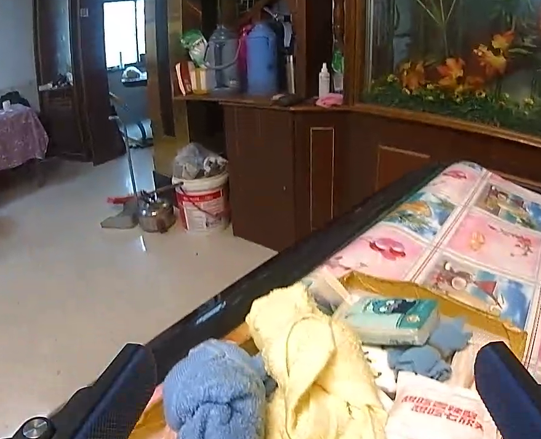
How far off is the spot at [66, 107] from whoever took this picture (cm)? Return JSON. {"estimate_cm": 347.2}
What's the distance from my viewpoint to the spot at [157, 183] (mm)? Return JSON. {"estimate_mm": 2466}
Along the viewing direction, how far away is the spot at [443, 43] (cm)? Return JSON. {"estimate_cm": 123.2}
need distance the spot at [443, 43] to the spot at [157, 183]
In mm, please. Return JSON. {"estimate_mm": 1918}
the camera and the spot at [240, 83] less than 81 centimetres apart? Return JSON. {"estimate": false}
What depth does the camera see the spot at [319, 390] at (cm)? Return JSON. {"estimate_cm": 20.1}
